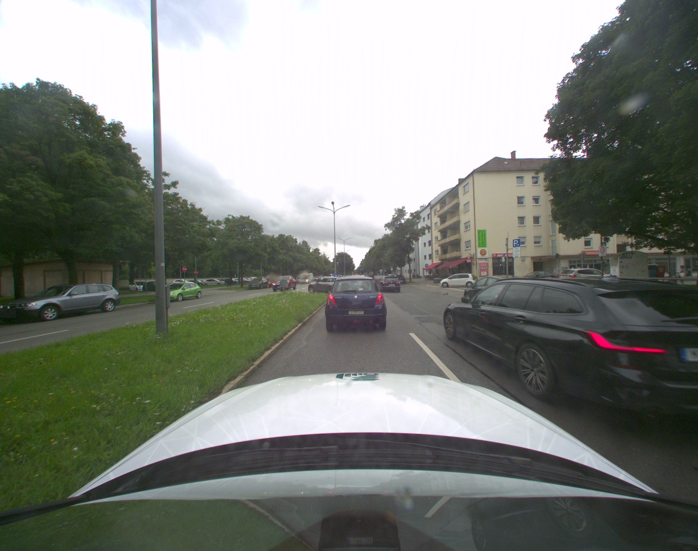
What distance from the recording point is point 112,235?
18.0 m

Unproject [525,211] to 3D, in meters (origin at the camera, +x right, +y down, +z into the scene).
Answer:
(23.15, -8.31, 35.26)

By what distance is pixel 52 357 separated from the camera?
15.1ft

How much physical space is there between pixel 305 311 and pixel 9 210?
68.5 feet

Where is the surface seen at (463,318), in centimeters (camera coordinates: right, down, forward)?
(216, 87, 515)

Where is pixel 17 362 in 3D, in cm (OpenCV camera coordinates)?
(-551, 143, 427)

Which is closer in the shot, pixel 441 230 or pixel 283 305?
pixel 283 305

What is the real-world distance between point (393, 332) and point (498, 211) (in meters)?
35.3

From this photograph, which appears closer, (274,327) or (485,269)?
(274,327)

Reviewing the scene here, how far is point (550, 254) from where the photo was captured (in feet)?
116

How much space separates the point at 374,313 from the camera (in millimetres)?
6742

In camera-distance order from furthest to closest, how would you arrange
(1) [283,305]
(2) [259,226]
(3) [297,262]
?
1. (3) [297,262]
2. (2) [259,226]
3. (1) [283,305]

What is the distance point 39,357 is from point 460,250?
141ft

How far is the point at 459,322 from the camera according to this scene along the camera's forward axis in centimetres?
554

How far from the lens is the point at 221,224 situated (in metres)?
48.9

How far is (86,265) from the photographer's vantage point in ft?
93.5

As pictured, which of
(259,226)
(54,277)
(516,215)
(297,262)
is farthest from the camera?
(297,262)

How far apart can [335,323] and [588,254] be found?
133ft

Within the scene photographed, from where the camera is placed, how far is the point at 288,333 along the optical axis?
256 inches

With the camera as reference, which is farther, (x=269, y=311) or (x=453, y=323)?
(x=269, y=311)

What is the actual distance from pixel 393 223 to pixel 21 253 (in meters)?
37.5

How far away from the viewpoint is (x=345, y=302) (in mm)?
6827

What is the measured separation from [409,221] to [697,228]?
28.3 meters
